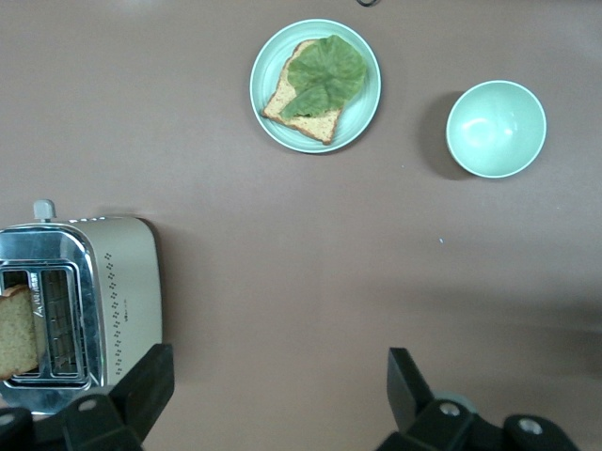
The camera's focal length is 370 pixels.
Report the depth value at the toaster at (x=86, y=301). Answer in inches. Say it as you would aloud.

Eighteen inches

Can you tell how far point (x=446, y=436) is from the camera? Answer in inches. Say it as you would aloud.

Four inches

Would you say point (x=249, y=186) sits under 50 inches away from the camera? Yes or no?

Yes

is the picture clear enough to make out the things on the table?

yes, the items on the table are reasonably sharp and evenly lit, with some soft shadows.

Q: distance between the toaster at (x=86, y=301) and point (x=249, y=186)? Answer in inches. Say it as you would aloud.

Eleven inches

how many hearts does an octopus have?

an octopus has three hearts.

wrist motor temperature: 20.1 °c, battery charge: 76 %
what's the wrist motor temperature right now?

the wrist motor is at 20.1 °c.

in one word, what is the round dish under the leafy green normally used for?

serving

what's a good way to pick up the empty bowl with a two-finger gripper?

put one finger inside and one outside the rim, then close gently and lift it straight up.

